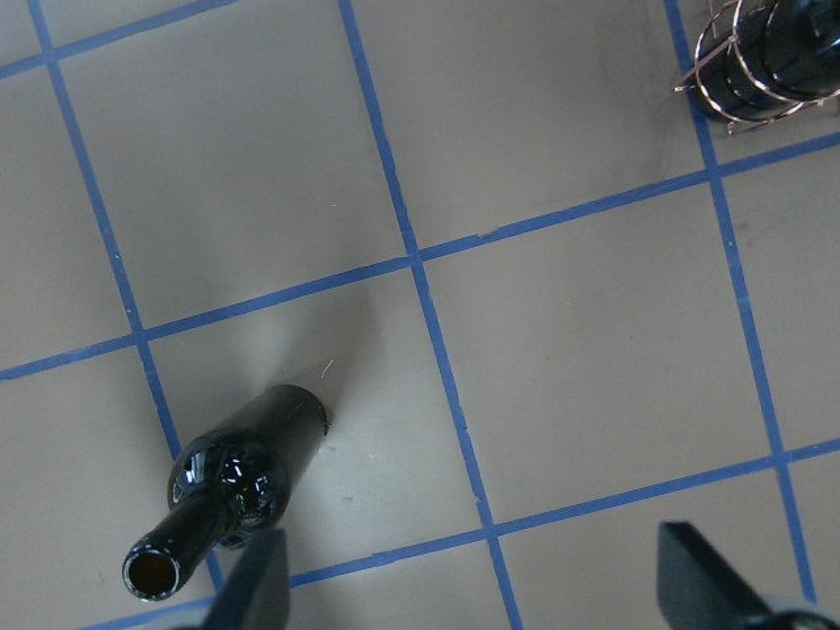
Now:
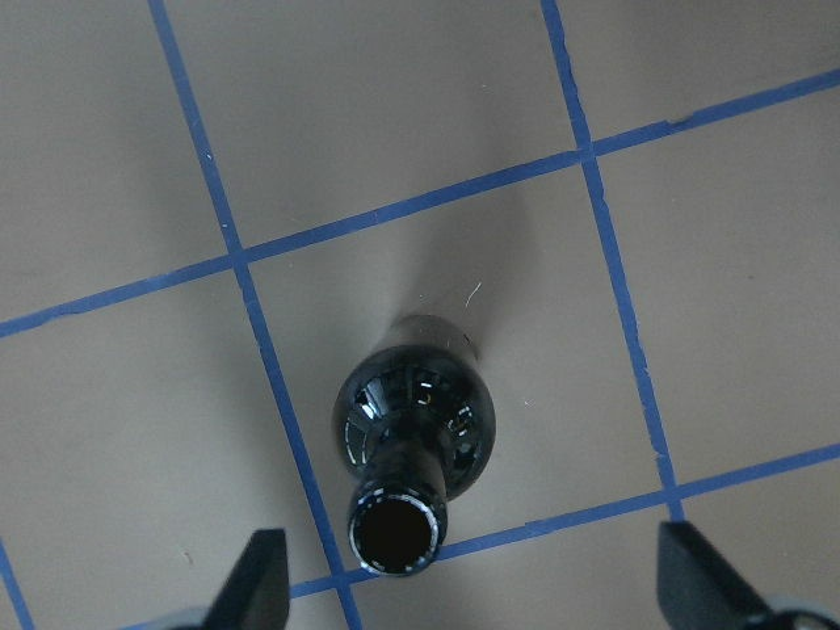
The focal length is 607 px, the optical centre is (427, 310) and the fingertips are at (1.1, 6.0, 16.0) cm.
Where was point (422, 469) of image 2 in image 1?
[192, 528]
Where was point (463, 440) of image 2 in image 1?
[262, 498]
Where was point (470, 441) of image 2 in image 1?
[266, 498]
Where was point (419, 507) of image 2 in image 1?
[167, 558]
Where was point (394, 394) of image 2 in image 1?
[210, 465]
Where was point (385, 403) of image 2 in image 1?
[202, 472]
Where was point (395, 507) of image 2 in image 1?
[150, 557]
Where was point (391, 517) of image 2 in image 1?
[148, 564]
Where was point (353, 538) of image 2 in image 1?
[128, 575]
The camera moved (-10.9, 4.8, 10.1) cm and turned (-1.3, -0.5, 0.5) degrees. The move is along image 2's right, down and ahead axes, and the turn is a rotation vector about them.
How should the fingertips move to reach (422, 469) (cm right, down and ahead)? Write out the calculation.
Match in image 1: (192, 528)
Lens distortion: small
Corrected for the turn = (192, 528) rotated by (1.3, 0.5, -0.5) degrees = (202, 514)
Parallax in x = 202 - 422 = -220 px
Pixels from centre = 202 - 427 = -225 px
Depth = (focal length · move right - pixels from centre · move ahead) / parallax = (607 · (-10.9) - (-225) · 10.1) / (-220) = (-6616.3 - (-2272.5)) / (-220) = -4343.8 / (-220) = 19.7 cm
Right of the camera = (x - centre x) · depth / focal length = (422 - 427) · 19.7 / 607 = -0.2 cm
Down from the camera = (y - centre y) · depth / focal length = (469 - 310) · 19.7 / 607 = 5.2 cm
Offset = (right, down, depth) - fingertips = (-0.2, 5.2, 19.7) - (1.1, 6.0, 16.0) = (-1.3, -0.8, 3.7) cm
Would closing now pinch that exact spot? no
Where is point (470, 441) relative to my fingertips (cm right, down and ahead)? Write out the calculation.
Match in image 1: (266, 498)
Lens distortion: small
Corrected for the turn = (266, 498) rotated by (1.3, 0.5, -0.5) degrees = (274, 484)
Parallax in x = 274 - 470 = -196 px
Pixels from centre = 274 - 427 = -153 px
Depth = (focal length · move right - pixels from centre · move ahead) / parallax = (607 · (-10.9) - (-153) · 10.1) / (-196) = (-6616.3 - (-1545.3)) / (-196) = -5071 / (-196) = 25.9 cm
Right of the camera = (x - centre x) · depth / focal length = (470 - 427) · 25.9 / 607 = 1.8 cm
Down from the camera = (y - centre y) · depth / focal length = (441 - 310) · 25.9 / 607 = 5.6 cm
Offset = (right, down, depth) - fingertips = (1.8, 5.6, 25.9) - (1.1, 6.0, 16.0) = (0.7, -0.4, 9.9) cm
Would closing now pinch that exact spot? no
